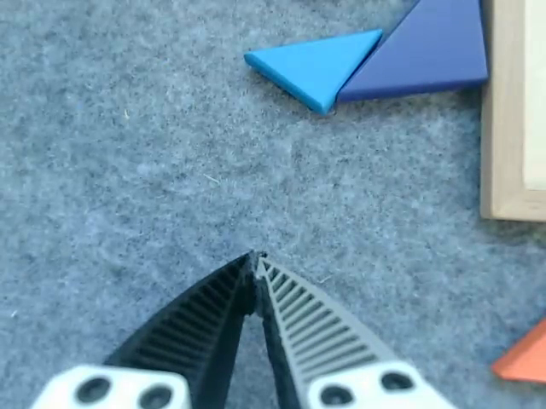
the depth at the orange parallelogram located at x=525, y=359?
The orange parallelogram located at x=525, y=359 is at a depth of 11.3 centimetres.
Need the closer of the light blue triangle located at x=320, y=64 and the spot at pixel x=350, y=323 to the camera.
Comparing the light blue triangle located at x=320, y=64 with the spot at pixel x=350, y=323, the nearer to the camera is the spot at pixel x=350, y=323.
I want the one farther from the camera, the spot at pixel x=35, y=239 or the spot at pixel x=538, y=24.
Between the spot at pixel x=35, y=239 and the spot at pixel x=538, y=24, the greater distance from the camera belongs to the spot at pixel x=35, y=239.
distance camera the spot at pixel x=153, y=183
The photo places the spot at pixel x=153, y=183 at a depth of 13.9 centimetres.
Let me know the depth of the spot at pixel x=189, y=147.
In this image, the depth of the spot at pixel x=189, y=147 is roughly 13.8 centimetres.
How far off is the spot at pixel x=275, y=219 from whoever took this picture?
The distance between the lens and the spot at pixel x=275, y=219 is 13.3 centimetres.
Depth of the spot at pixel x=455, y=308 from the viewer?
The distance between the lens and the spot at pixel x=455, y=308 is 12.4 centimetres.
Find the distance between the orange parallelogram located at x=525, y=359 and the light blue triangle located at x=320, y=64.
Between the orange parallelogram located at x=525, y=359 and the light blue triangle located at x=320, y=64, the distance is 10.9 centimetres.
